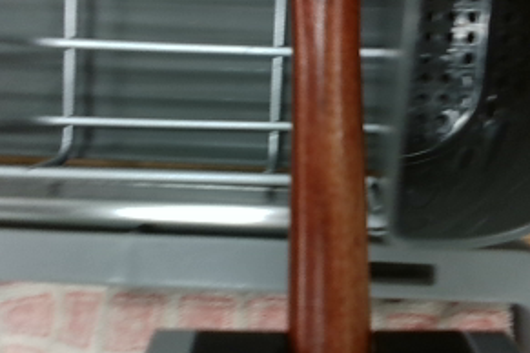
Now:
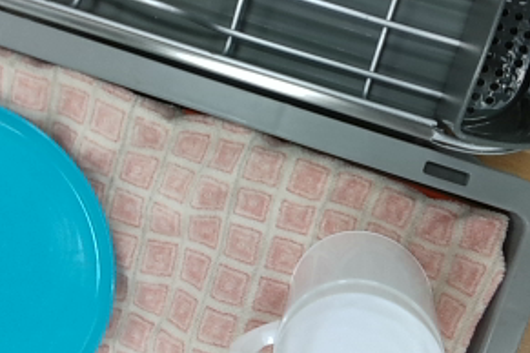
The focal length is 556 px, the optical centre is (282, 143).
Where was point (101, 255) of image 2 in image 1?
out of view
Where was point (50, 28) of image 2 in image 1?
out of view
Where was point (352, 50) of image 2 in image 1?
[245, 95]
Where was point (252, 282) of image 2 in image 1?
out of view
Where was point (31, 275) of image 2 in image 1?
out of view
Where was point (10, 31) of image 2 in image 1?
out of view
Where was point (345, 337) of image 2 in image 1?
out of view
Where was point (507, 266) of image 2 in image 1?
out of view
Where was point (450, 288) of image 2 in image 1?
out of view
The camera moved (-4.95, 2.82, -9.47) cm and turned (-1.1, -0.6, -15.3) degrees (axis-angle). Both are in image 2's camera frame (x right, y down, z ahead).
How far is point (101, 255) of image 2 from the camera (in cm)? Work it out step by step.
In image 1: out of view, so can't triangulate
Depth by eye ~ 28.5 cm
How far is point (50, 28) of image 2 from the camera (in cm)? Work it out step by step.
In image 1: out of view, so can't triangulate
Depth by eye ~ 26.2 cm
